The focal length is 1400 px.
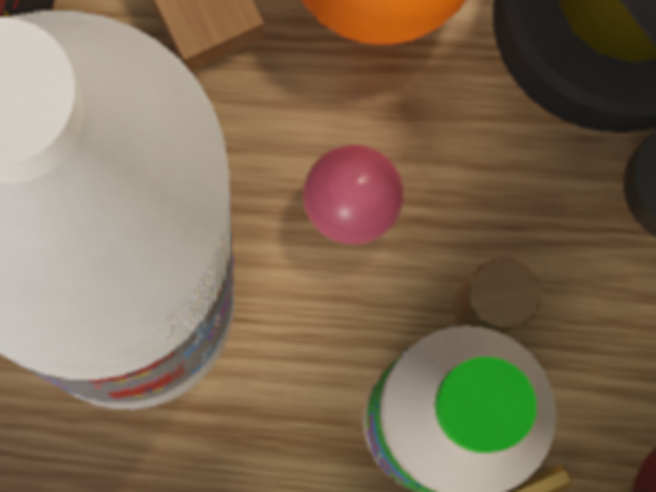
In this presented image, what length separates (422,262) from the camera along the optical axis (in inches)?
22.94

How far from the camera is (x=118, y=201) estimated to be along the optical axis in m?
0.31

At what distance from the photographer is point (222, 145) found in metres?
0.35

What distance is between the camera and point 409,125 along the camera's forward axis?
0.59 metres

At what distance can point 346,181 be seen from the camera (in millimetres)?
546

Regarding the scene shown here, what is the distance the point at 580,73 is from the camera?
564 millimetres
